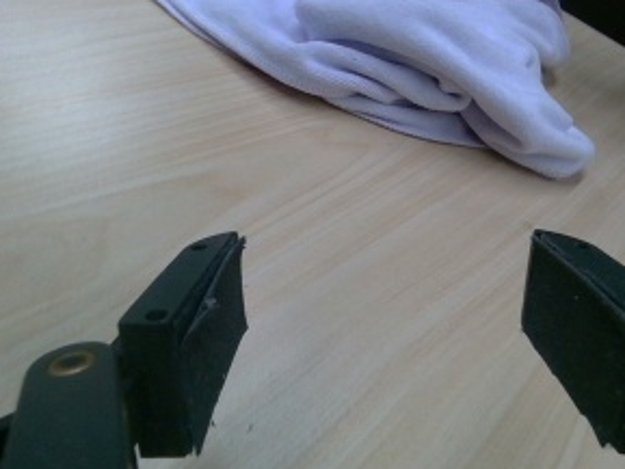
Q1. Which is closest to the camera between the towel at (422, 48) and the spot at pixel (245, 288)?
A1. the spot at pixel (245, 288)

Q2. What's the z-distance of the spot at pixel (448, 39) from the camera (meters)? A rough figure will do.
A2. approx. 0.26 m

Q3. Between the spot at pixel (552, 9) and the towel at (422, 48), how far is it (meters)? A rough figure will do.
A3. approx. 0.17 m

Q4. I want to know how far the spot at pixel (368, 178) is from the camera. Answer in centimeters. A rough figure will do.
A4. approx. 24 cm

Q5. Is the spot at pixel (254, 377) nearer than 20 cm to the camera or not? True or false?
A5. true

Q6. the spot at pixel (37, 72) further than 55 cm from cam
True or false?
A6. false

